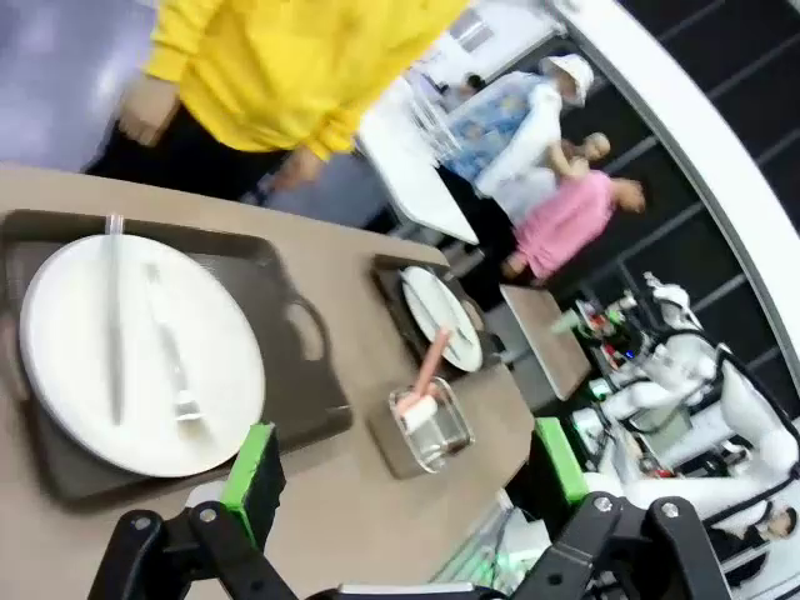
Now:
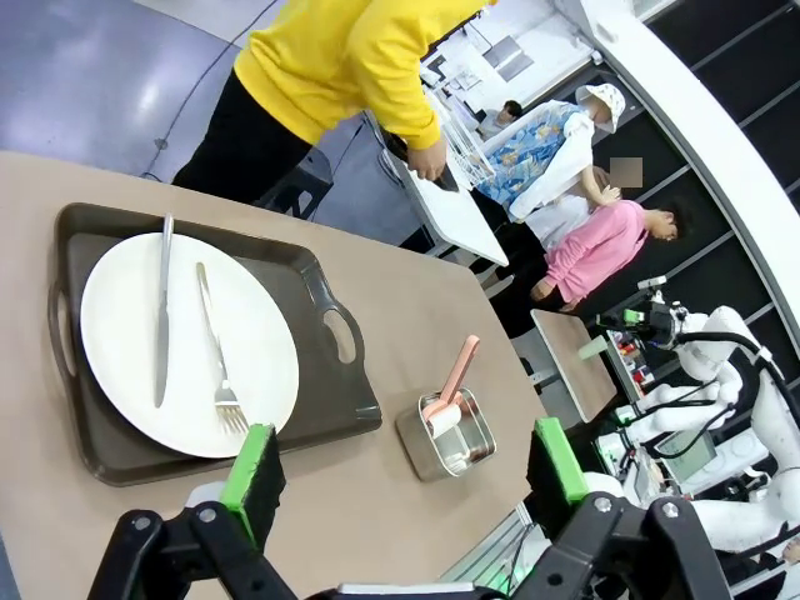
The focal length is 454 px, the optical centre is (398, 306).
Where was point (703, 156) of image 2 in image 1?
[670, 128]
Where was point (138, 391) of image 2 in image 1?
[94, 411]
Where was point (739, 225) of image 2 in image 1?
[708, 196]
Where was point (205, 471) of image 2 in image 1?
[168, 492]
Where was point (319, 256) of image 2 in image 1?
[280, 247]
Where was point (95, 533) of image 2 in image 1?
[63, 568]
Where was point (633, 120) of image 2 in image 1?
[598, 92]
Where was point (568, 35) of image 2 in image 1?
[530, 7]
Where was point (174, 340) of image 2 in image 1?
[128, 351]
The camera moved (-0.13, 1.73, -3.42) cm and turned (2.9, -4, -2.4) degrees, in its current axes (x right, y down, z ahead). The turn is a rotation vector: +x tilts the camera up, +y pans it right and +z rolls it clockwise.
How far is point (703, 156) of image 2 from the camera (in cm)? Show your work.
In image 1: (670, 128)
Lens distortion: too large to triangulate
Depth ≈ 321.5 cm
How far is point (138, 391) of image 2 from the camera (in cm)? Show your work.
In image 1: (94, 411)
Lens distortion: too large to triangulate
Depth ≈ 35.6 cm
